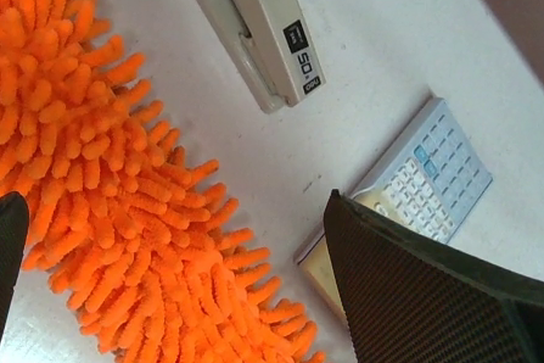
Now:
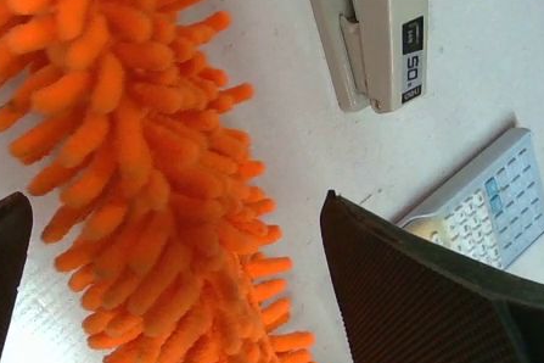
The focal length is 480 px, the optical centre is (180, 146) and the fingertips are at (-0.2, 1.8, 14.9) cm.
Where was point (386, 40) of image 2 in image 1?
[274, 45]
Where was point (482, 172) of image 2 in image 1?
[408, 142]
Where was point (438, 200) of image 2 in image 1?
[375, 174]
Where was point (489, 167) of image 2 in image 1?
[414, 137]
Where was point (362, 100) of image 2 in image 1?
[277, 100]
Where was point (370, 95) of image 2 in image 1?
[280, 94]
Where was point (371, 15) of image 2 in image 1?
[258, 28]
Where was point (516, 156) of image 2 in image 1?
[437, 123]
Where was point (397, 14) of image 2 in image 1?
[275, 22]
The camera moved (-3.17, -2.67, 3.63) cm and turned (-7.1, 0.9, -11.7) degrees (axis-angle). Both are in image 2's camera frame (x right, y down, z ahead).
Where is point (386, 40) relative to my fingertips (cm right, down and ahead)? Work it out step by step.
Match in image 1: (274, 45)
Lens distortion: small
Corrected for the turn = (274, 45) rotated by (7.1, -0.9, 11.7) degrees = (294, 3)
Shift in x = 294 - 386 = -92 px
Pixels from centre = 294 - 180 = 114 px
Depth = (focal length * move right - pixels from centre * move ahead) / shift = (480 * (-3.17) - 114 * 3.63) / (-92) = (-1521.6 - 413.82) / (-92) = -1935.42 / (-92) = 21.0 cm
Right of the camera = (x - centre x) * depth / focal length = (386 - 180) * 21.0 / 480 = 9.0 cm
Down from the camera = (y - centre y) * depth / focal length = (40 - 146) * 21.0 / 480 = -4.6 cm
Offset = (right, down, depth) - fingertips = (9.0, -4.6, 21.0) - (-0.2, 1.8, 14.9) = (9.2, -6.4, 6.1) cm
Between the fingers? no
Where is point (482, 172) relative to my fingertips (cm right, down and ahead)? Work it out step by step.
Match in image 1: (408, 142)
Lens distortion: small
Corrected for the turn = (408, 142) rotated by (7.1, -0.9, 11.7) degrees = (402, 128)
Shift in x = 402 - 482 = -80 px
Pixels from centre = 402 - 180 = 222 px
Depth = (focal length * move right - pixels from centre * move ahead) / shift = (480 * (-3.17) - 222 * 3.63) / (-80) = (-1521.6 - 805.86) / (-80) = -2327.46 / (-80) = 29.1 cm
Right of the camera ≈ 18.6 cm
Down from the camera ≈ 1.6 cm
Offset = (right, down, depth) - fingertips = (18.6, 1.6, 29.1) - (-0.2, 1.8, 14.9) = (18.8, -0.2, 14.2) cm
Between the fingers? no
